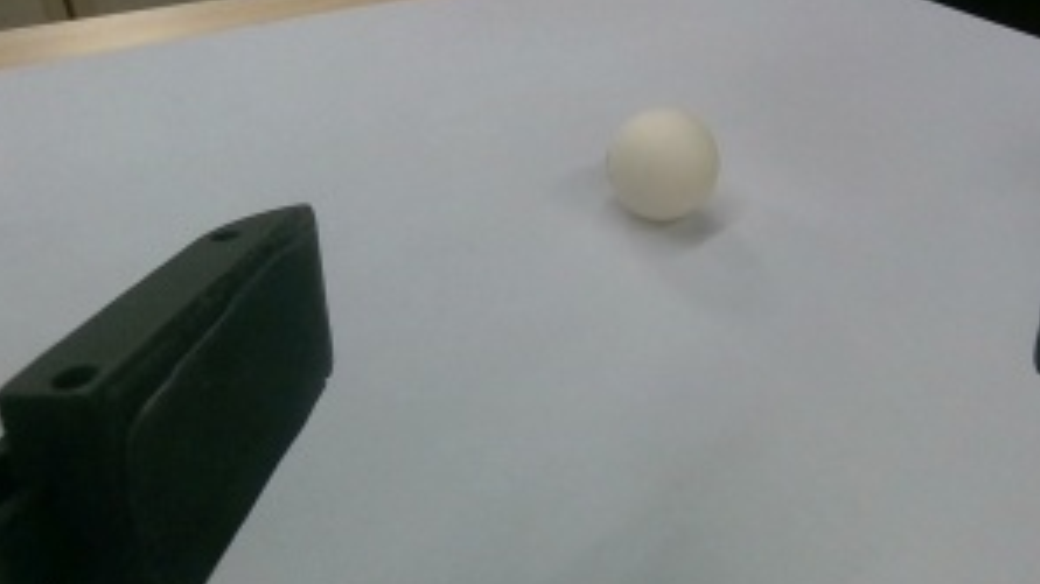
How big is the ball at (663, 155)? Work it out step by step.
Actual size: about 4.0 cm
Edge pixels: (663, 106), (663, 222)
Apparent size = 222 - 106 = 116 px
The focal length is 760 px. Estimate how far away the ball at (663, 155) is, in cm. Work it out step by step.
Depth = focal length * actual size / apparent size = 760 * 4.0 / 116 = 26.2 cm
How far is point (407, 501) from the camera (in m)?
0.175
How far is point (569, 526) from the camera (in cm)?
17.4
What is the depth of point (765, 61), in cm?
41.1
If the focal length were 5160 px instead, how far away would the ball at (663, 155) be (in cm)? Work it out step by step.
Depth = focal length * actual size / apparent size = 5160 * 4.0 / 116 = 177.9 cm
